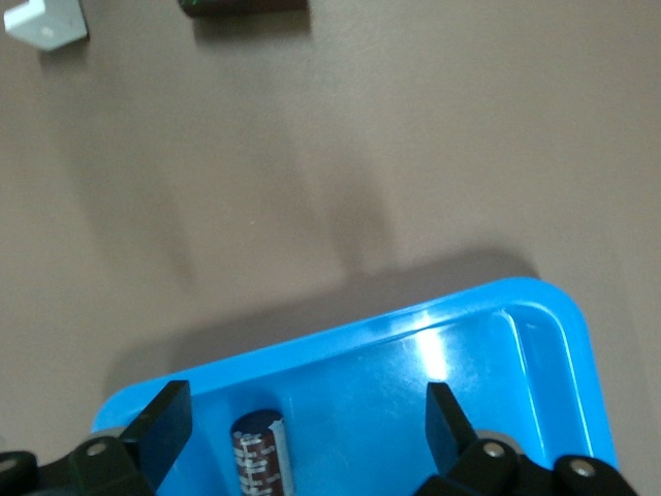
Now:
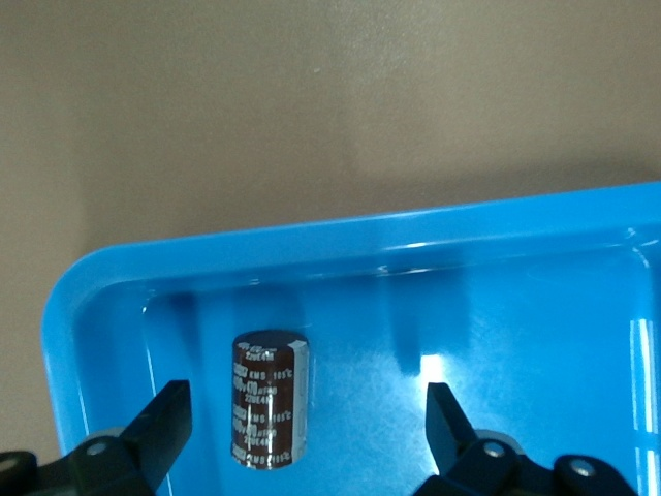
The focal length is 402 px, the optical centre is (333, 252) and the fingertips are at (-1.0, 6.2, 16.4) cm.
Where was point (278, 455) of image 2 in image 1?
out of view
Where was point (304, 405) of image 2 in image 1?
[288, 465]
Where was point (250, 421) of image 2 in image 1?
[252, 485]
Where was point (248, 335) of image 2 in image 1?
[241, 421]
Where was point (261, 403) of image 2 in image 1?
[257, 472]
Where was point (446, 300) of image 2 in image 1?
[378, 369]
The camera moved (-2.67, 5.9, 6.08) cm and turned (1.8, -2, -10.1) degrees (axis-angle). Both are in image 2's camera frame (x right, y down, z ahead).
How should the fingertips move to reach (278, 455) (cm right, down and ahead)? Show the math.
Match in image 1: out of view, so can't triangulate
Depth by eye ≈ 15.1 cm
Right of the camera = (x - centre x) · depth / focal length = (278 - 333) · 15.1 / 402 = -2.1 cm
Down from the camera = (y - centre y) · depth / focal length = (455 - 252) · 15.1 / 402 = 7.6 cm
Offset = (right, down, depth) - fingertips = (-2.1, 7.6, 15.1) - (-1.0, 6.2, 16.4) = (-1.1, 1.4, -1.3) cm
Between the fingers? maybe
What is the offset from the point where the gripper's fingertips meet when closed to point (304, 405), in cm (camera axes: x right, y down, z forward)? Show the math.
Match in image 1: (288, 465)
Lens distortion: small
Corrected for the turn = (288, 465) rotated by (-1.8, 2, 10.1) degrees = (263, 470)
Shift in y = 470 - 405 = 65 px
Pixels from centre = 470 - 252 = 218 px
Depth = (focal length · move down - pixels from centre · move ahead) / shift = (402 · 5.9 - 218 · 6.08) / 65 = (2371.8 - 1325.44) / 65 = 1046.36 / 65 = 16.1 cm
Right of the camera = (x - centre x) · depth / focal length = (304 - 333) · 16.1 / 402 = -1.2 cm
Down from the camera = (y - centre y) · depth / focal length = (405 - 252) · 16.1 / 402 = 6.1 cm
Offset = (right, down, depth) - fingertips = (-1.2, 6.1, 16.1) - (-1.0, 6.2, 16.4) = (-0.2, -0.1, -0.3) cm
Between the fingers? yes
